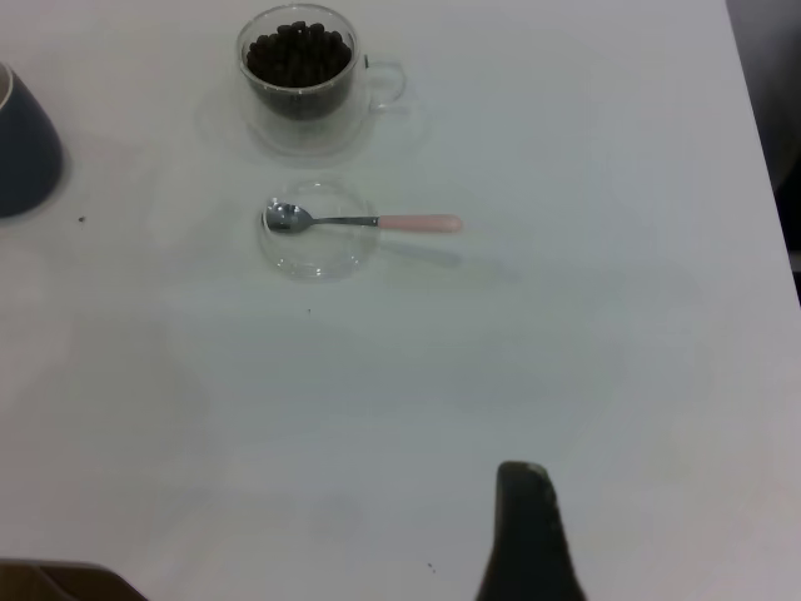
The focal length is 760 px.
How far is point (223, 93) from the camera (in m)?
0.607
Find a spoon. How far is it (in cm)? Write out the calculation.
Location: (284, 218)
Endpoints: (263, 216), (459, 231)
Size in pixels = √((459 - 263)² + (231 - 216)²) = 197 px
True size ≈ 14.1 cm
Distance = focal length · true size / size in pixels = 760 · 14.1 / 197 = 54.4 cm
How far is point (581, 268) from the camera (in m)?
0.534
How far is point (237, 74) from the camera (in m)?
0.617
